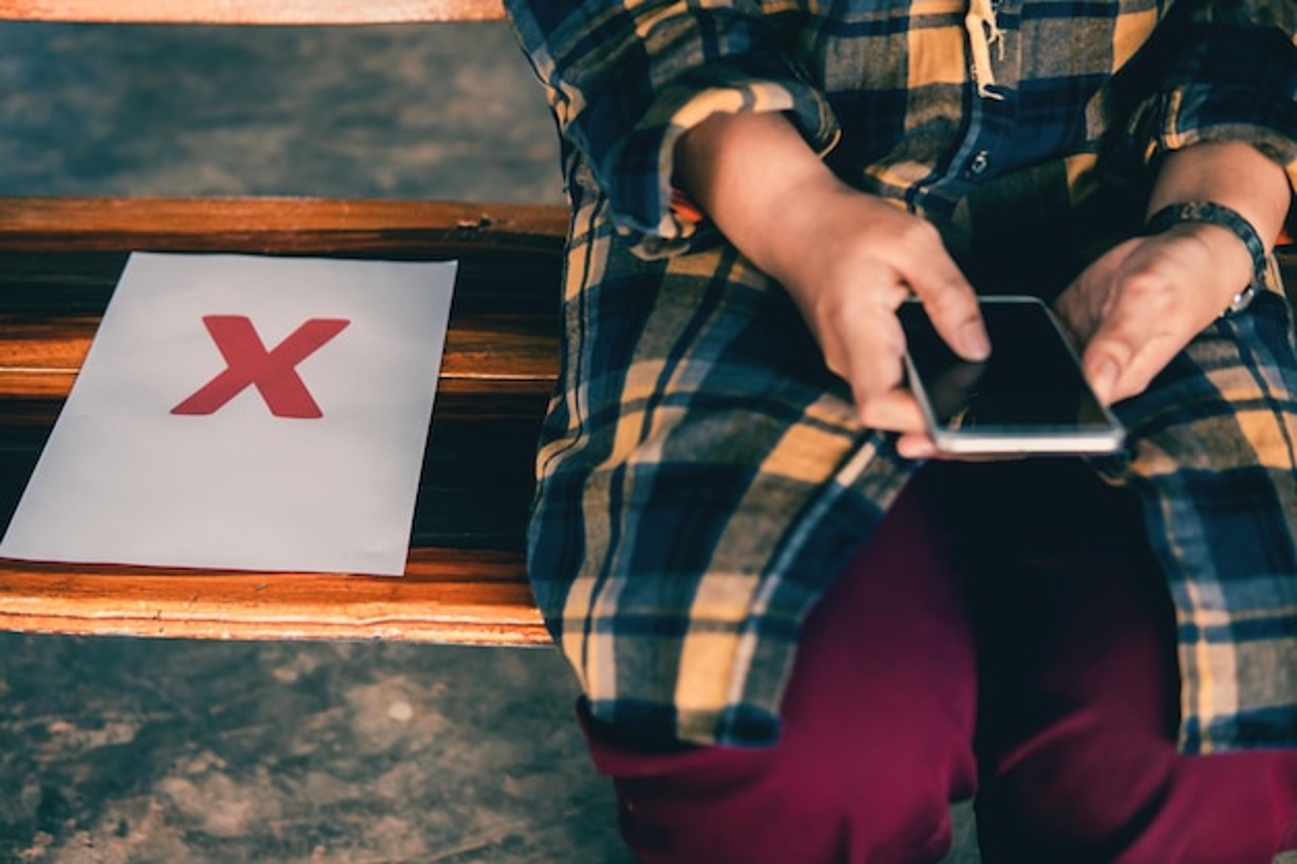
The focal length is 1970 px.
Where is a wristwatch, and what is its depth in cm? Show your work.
Pixel: (1225, 222)
Edges: (1173, 204), (1264, 278)
Size in pixels = sqrt((1264 - 1173)^2 + (278 - 204)^2) = 117 px
Real size ≈ 4.8 cm
Distance from the camera = focal length * real size / size in pixels = 1970 * 4.8 / 117 = 80.8 cm
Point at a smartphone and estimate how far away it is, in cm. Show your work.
Pixel: (1007, 386)
Edges: (906, 347), (1123, 434)
Size in pixels = sqrt((1123 - 906)^2 + (434 - 347)^2) = 234 px
Real size ≈ 9.0 cm
Distance from the camera = focal length * real size / size in pixels = 1970 * 9.0 / 234 = 75.8 cm
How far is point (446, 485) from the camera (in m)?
0.911
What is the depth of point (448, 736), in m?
1.159
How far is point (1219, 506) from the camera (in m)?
0.755
